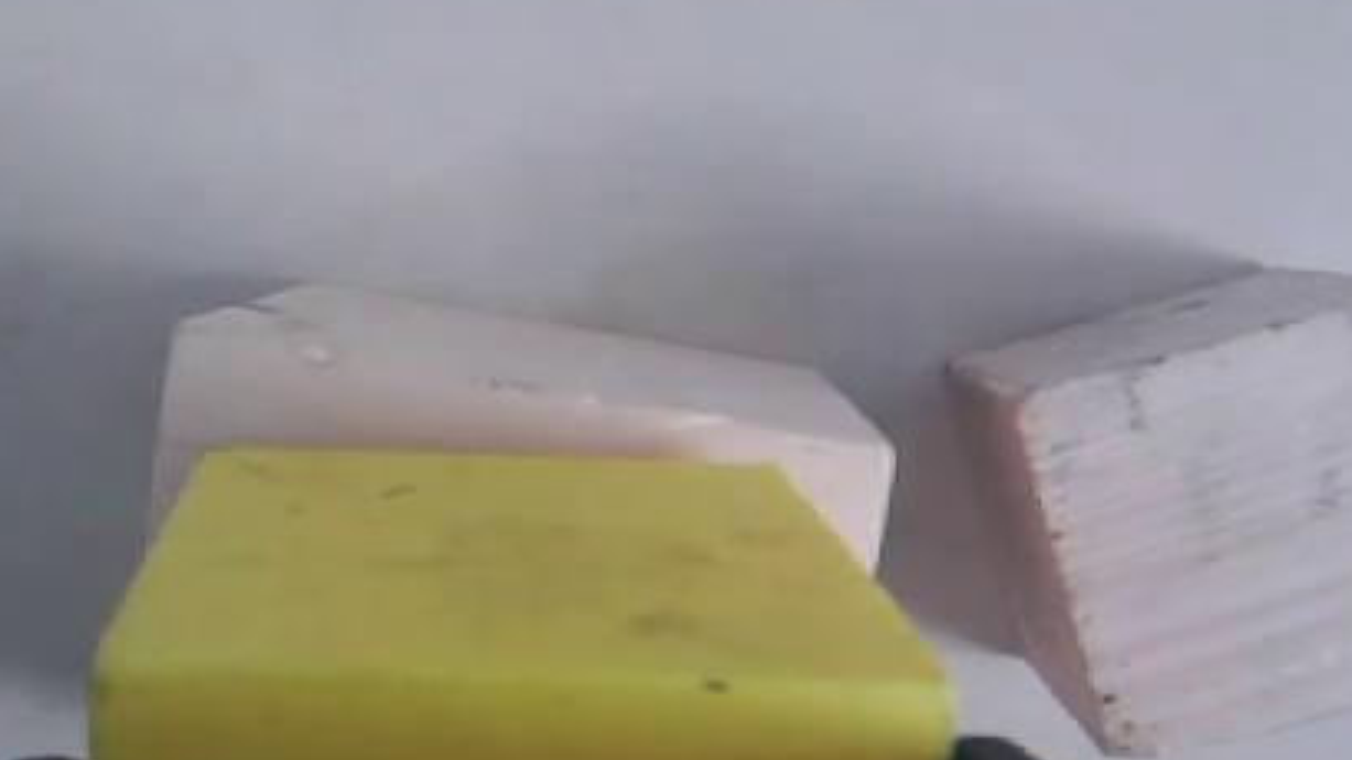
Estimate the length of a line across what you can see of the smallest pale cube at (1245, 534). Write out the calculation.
True size ≈ 6.0 cm
Opposite edges: (1177, 297), (1298, 720)
Apparent size = sqrt((1298 - 1177)^2 + (720 - 297)^2) = 440 px
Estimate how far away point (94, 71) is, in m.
0.26
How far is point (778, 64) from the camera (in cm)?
24.6
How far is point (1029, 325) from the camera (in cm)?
24.8
